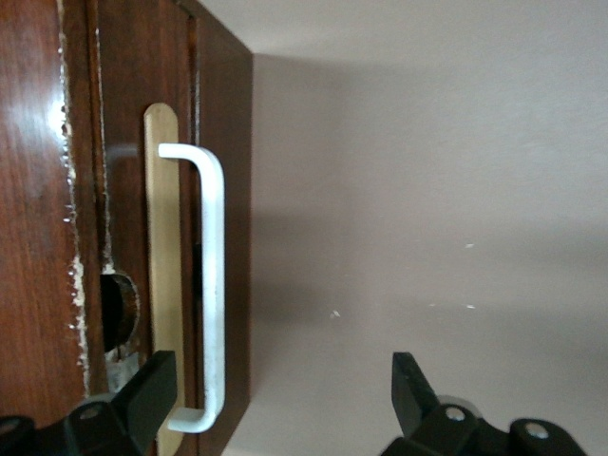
Which is further off, the point at (536, 76) or the drawer located at (56, 238)? Tell me briefly.
The point at (536, 76) is more distant.
Which is further off, the point at (4, 296) or the point at (366, 143)? Tell me briefly.
The point at (366, 143) is more distant.
Which is further off, the point at (78, 223) or the point at (168, 181)? Tell me briefly.
The point at (168, 181) is more distant.
Which is further off, the point at (178, 126) or the point at (83, 308)? Tell me briefly.
The point at (178, 126) is more distant.
dist the drawer located at (56, 238) to the point at (536, 76)? Tell me briefly.
The distance is about 33.9 cm.
